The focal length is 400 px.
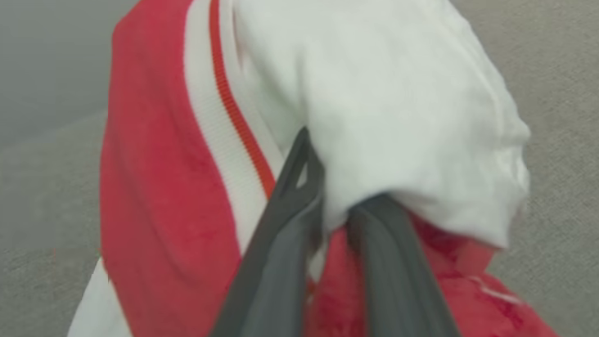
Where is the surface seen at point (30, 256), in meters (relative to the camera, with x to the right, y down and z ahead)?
(-0.152, 0.049, 0.237)

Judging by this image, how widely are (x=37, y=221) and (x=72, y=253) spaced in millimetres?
37

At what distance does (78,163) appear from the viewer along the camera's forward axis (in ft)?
0.90

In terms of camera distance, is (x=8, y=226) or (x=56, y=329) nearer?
(x=56, y=329)

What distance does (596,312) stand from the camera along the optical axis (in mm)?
203

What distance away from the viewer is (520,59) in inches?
12.33

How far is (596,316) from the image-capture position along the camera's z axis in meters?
0.20

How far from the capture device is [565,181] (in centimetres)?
24.3

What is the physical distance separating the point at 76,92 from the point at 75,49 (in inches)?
2.74

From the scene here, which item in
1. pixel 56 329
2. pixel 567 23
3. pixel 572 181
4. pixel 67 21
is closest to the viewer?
pixel 56 329

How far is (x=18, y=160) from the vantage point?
28.2cm

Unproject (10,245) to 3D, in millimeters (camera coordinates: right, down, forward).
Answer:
(-168, 44, 241)

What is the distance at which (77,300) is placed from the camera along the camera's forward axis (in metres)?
0.22

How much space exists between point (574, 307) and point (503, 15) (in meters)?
0.27

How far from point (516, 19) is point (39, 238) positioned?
1.358ft

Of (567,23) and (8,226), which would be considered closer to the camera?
(8,226)

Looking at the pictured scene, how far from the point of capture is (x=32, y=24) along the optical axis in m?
0.46
